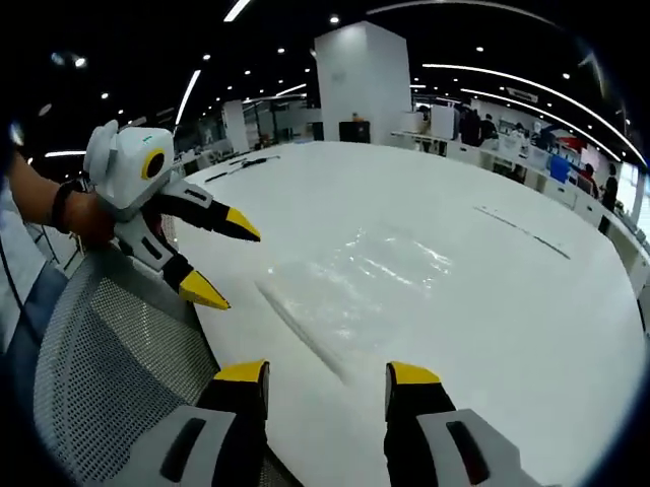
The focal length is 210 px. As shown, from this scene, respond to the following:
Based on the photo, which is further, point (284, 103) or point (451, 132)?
point (284, 103)

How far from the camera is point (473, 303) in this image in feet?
0.701

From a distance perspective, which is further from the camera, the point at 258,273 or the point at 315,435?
the point at 258,273

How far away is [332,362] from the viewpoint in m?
0.183

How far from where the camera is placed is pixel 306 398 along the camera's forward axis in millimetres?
156

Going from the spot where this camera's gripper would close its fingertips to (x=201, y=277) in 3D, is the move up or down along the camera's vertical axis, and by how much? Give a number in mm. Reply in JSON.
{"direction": "up", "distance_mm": 37}

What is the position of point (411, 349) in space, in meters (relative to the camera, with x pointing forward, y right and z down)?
(0.184, 0.084, 0.091)

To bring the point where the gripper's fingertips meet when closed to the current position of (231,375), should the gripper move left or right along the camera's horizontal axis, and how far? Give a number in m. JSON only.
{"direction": "left", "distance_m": 0.054}

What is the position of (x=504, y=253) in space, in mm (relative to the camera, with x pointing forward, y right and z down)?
(282, 315, -6)

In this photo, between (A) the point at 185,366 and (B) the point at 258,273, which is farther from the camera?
(B) the point at 258,273

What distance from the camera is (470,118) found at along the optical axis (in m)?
1.485

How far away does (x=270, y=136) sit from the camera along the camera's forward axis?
4.861 meters

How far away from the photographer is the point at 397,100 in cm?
211.5

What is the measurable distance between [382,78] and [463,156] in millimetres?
1400

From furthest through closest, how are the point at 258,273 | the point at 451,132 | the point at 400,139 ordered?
the point at 400,139 → the point at 451,132 → the point at 258,273

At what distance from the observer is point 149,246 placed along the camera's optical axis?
146 millimetres

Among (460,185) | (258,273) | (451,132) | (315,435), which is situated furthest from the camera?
(451,132)

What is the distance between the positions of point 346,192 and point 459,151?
2009mm

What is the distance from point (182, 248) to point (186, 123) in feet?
18.479

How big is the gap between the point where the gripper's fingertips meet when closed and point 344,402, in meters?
0.072

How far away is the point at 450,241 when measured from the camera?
321 millimetres

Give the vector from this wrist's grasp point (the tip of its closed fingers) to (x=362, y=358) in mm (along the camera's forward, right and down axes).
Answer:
(56, 22, 41)

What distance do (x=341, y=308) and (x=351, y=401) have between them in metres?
0.107

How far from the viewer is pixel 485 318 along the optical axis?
194mm

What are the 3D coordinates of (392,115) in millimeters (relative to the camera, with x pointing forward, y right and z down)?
(2170, 833, -1787)

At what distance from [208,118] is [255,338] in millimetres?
5877

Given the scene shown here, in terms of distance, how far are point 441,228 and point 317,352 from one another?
1.025 feet
